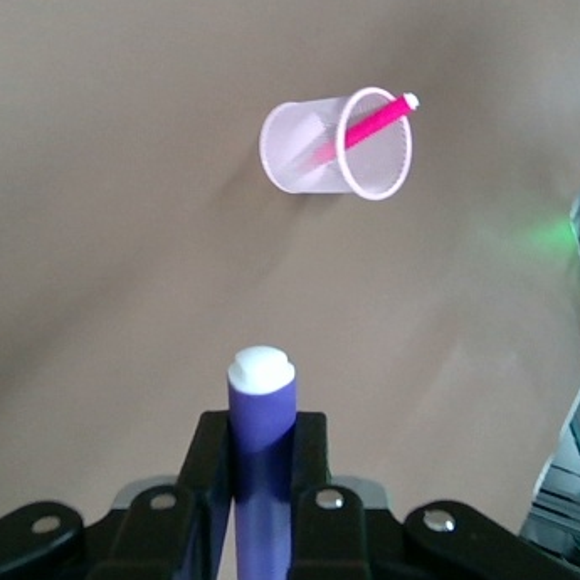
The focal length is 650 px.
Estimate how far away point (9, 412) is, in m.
0.42
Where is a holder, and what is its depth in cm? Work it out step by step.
Location: (306, 150)
Edge pixels: (261, 134), (412, 147)
Apparent size = √((412 − 261)² + (147 − 134)²) = 152 px
Physical size ≈ 13.2 cm
Distance = focal length × physical size / apparent size = 650 × 13.2 / 152 = 56.4 cm
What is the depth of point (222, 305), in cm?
54.5
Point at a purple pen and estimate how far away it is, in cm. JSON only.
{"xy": [259, 441], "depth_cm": 14.6}
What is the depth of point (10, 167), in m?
0.42
